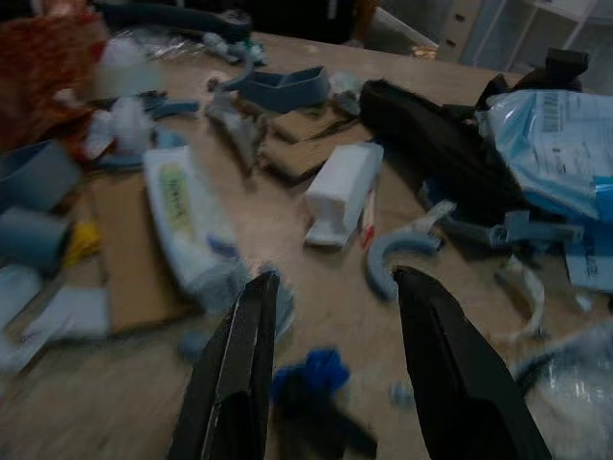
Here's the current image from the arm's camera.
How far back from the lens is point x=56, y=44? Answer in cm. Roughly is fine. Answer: Roughly 27 cm.
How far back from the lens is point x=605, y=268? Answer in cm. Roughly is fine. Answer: Roughly 27 cm.
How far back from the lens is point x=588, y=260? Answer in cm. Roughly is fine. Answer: Roughly 27 cm.
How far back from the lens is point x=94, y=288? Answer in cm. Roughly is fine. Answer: Roughly 21 cm.
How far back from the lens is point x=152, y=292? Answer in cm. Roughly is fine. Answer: Roughly 21 cm.
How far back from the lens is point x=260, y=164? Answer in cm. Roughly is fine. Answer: Roughly 33 cm.
